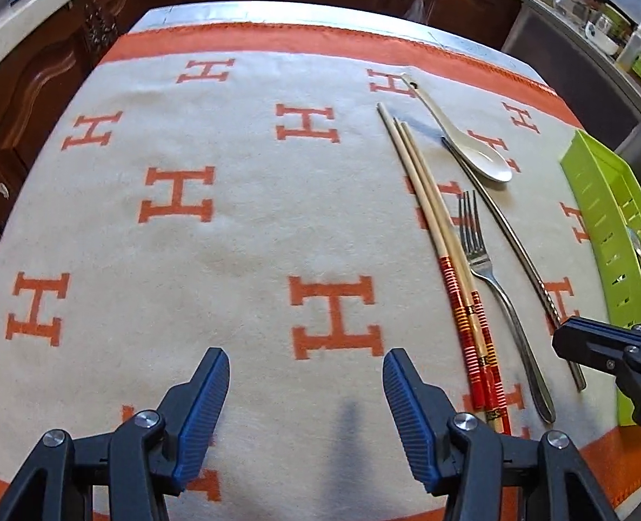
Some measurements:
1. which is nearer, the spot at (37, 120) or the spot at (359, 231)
the spot at (359, 231)
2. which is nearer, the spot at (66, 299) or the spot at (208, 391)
the spot at (208, 391)
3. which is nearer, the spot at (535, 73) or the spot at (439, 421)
the spot at (439, 421)
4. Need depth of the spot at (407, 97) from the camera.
27.9 cm
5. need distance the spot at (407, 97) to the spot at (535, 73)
40.4 cm
